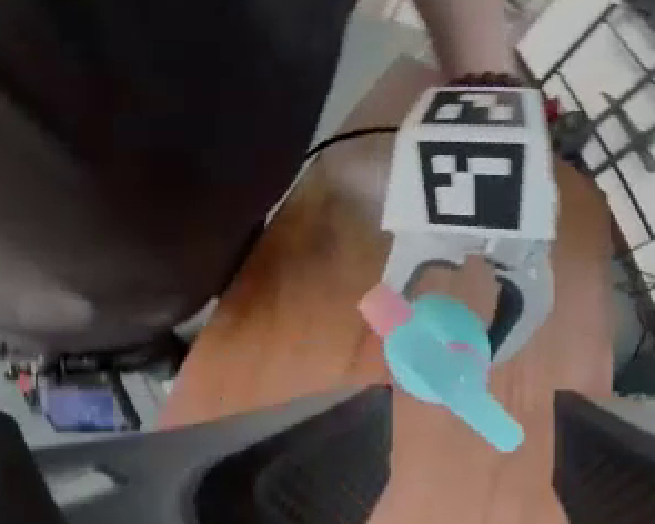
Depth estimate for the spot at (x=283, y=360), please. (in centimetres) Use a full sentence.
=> In this image, the depth of the spot at (x=283, y=360) is roughly 37.8 cm.
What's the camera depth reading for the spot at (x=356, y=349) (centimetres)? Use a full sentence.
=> In camera coordinates, the spot at (x=356, y=349) has a depth of 39.2 cm.
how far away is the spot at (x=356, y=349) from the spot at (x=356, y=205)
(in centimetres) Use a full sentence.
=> The spot at (x=356, y=205) and the spot at (x=356, y=349) sit about 18.8 cm from each other.
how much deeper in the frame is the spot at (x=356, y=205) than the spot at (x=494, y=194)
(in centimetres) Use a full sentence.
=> Along the optical axis, the spot at (x=356, y=205) is offset behind the spot at (x=494, y=194) by 31.7 cm.
